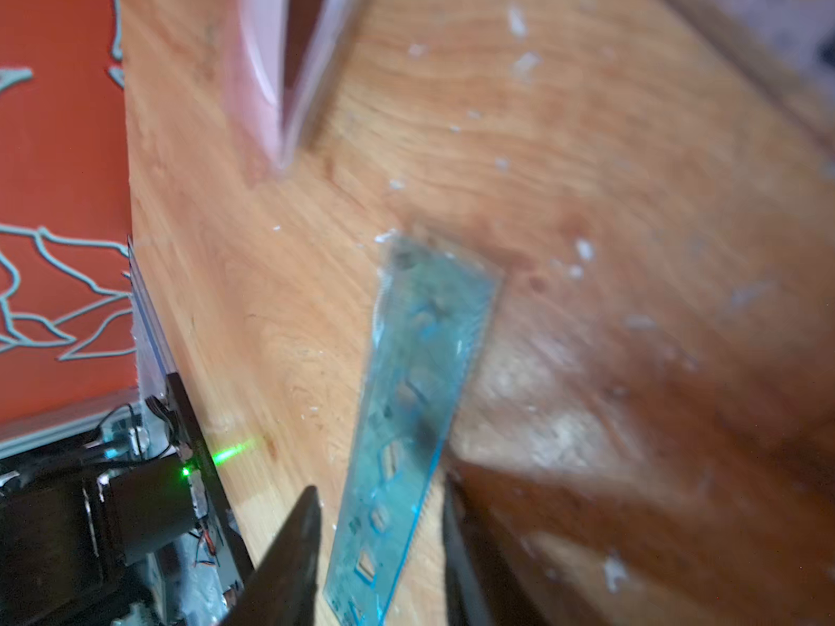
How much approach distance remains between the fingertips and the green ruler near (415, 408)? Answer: 0.017 metres
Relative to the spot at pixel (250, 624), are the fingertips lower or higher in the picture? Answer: higher
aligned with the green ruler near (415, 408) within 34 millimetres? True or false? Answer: true
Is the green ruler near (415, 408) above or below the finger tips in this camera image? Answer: above
